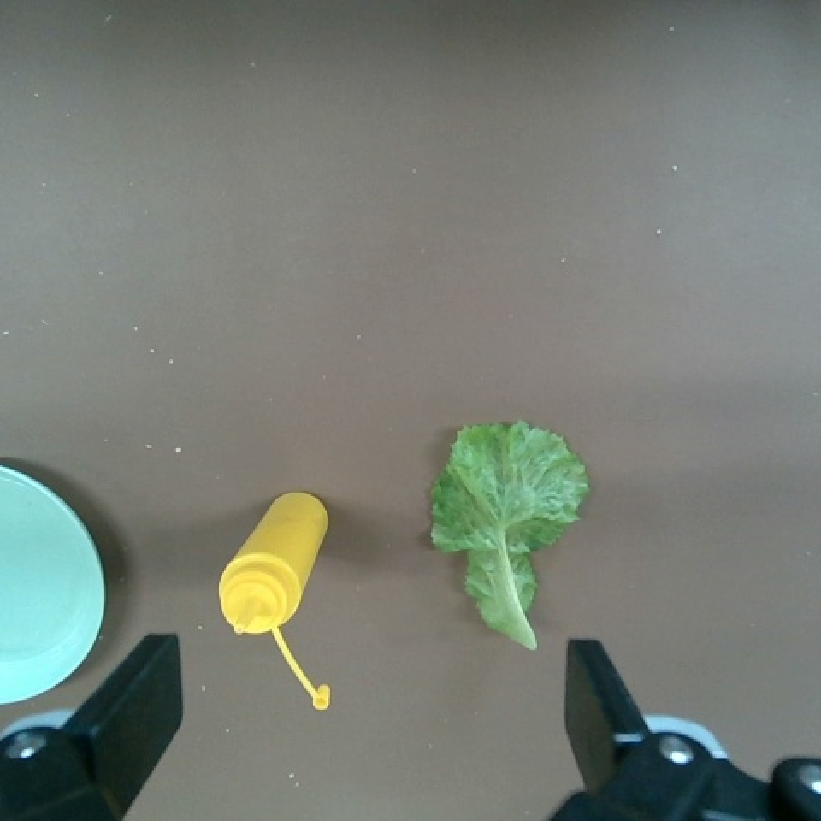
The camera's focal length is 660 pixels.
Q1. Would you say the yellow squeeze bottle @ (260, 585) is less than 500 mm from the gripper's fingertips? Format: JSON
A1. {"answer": true}

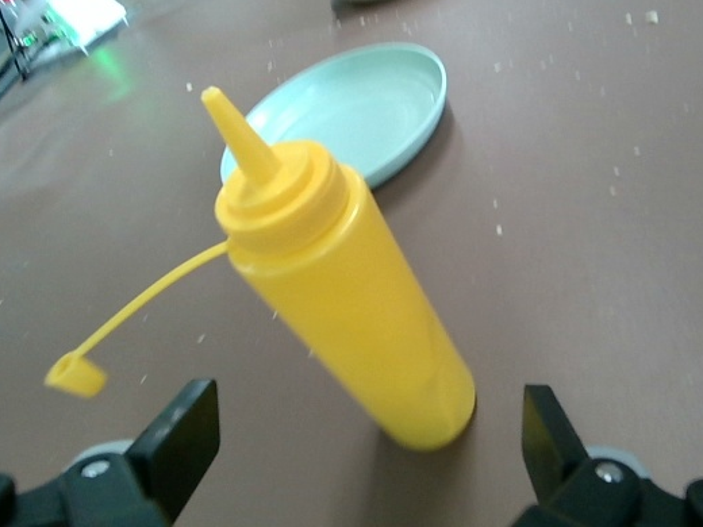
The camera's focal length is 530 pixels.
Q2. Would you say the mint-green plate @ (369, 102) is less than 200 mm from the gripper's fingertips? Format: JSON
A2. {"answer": false}

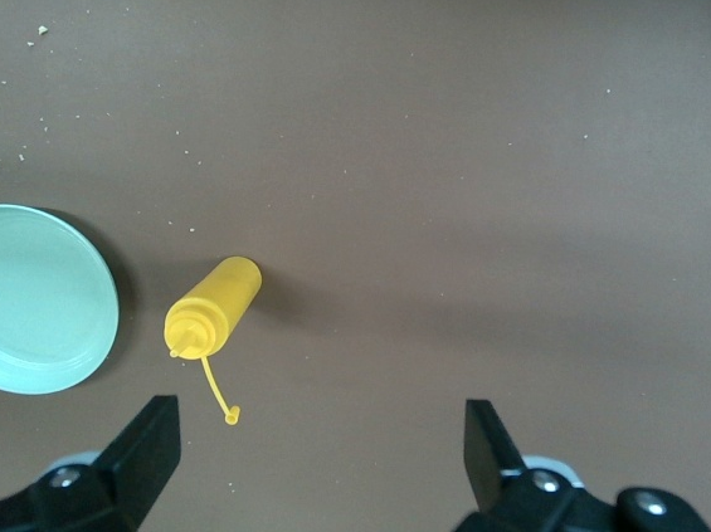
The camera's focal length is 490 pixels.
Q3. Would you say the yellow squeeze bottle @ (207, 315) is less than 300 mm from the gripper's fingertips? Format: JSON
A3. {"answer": true}

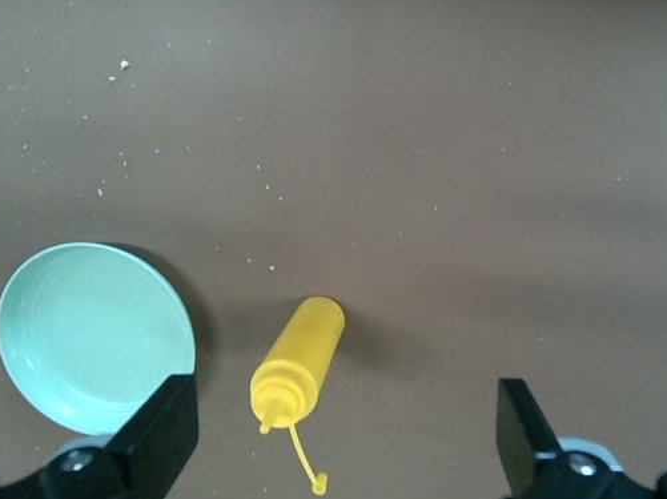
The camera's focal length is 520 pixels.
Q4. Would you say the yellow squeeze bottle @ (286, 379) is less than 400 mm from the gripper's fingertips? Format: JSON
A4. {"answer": true}

